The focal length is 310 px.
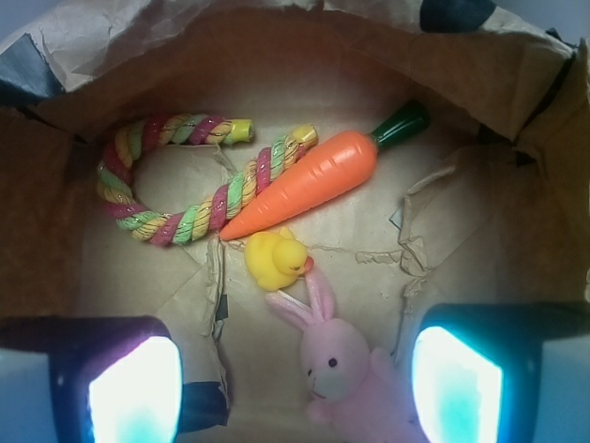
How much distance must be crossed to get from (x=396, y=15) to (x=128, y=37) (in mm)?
88

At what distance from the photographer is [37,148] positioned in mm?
139

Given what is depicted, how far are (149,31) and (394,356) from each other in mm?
188

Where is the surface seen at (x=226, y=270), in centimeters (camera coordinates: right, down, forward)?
(-4.0, 2.9, 17.8)

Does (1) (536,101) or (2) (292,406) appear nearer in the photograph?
(1) (536,101)

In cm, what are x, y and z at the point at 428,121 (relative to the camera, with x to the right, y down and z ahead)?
(6.7, -5.0, 15.7)

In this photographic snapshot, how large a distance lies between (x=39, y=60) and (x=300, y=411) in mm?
198

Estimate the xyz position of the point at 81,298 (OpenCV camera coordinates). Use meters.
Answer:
(-0.132, 0.048, 0.179)

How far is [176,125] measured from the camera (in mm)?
175

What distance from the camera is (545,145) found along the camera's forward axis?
4.40 inches

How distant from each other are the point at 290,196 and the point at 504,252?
0.400ft

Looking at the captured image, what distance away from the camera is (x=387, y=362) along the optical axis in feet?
0.494

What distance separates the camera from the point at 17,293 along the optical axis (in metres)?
0.146

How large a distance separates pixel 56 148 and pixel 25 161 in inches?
0.81

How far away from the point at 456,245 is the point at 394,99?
87mm

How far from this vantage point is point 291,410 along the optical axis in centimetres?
16.9

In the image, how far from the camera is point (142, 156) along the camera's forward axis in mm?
186

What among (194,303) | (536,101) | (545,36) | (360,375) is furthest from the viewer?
(194,303)

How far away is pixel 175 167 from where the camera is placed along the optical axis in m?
0.186

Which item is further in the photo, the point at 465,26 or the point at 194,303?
the point at 194,303

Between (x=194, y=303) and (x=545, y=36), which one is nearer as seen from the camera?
(x=545, y=36)

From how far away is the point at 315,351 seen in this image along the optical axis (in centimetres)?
15.0

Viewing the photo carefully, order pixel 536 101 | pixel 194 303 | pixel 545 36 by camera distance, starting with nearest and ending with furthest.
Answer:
1. pixel 545 36
2. pixel 536 101
3. pixel 194 303
